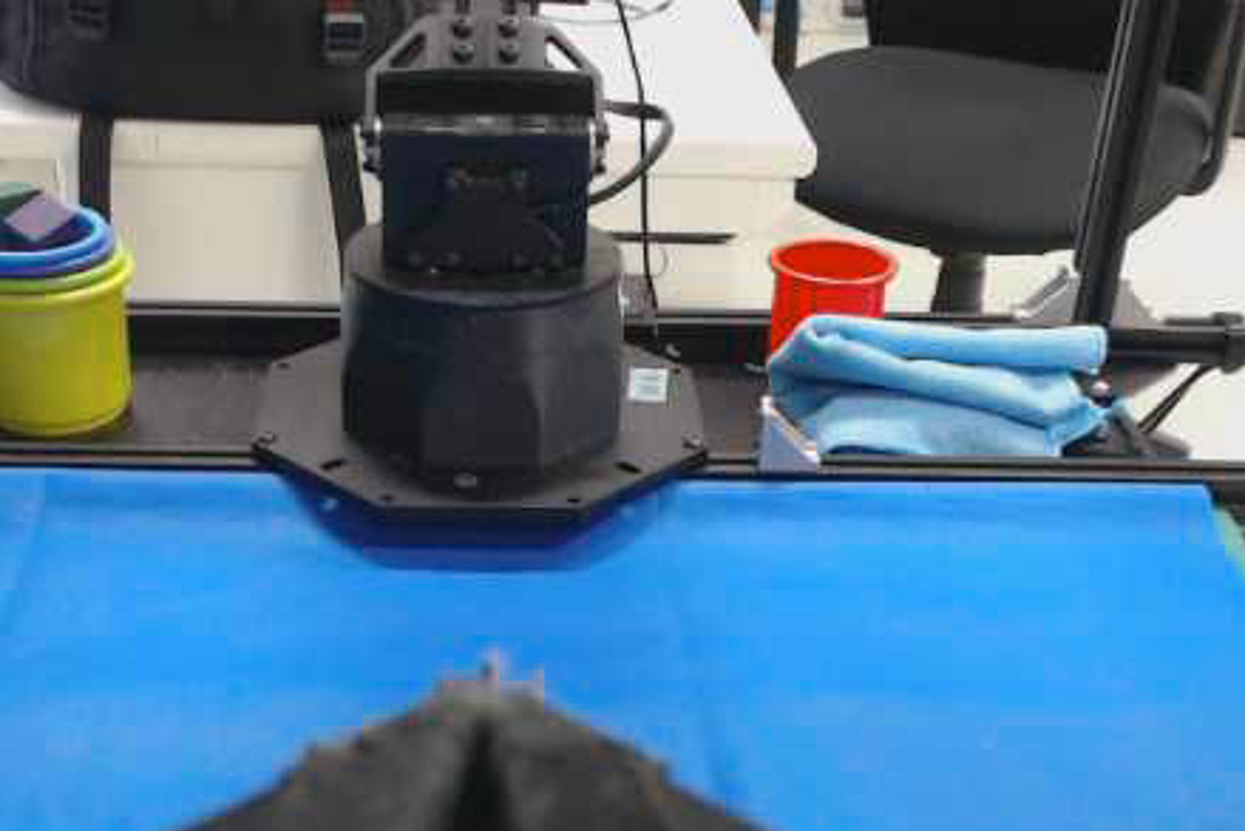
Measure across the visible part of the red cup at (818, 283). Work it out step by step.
True span ≈ 6.2 cm
Endpoints: (773, 299), (894, 258)
Apparent span = √((894 - 773)² + (299 - 258)²) = 128 px
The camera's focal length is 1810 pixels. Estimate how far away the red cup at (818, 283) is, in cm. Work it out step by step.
Distance from the camera = focal length × true span / apparent span = 1810 × 6.2 / 128 = 87.7 cm
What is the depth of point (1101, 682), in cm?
67.5
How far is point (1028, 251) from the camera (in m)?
1.75
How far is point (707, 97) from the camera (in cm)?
145.2
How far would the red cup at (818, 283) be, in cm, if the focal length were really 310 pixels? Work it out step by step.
Distance from the camera = focal length × true span / apparent span = 310 × 6.2 / 128 = 15.0 cm
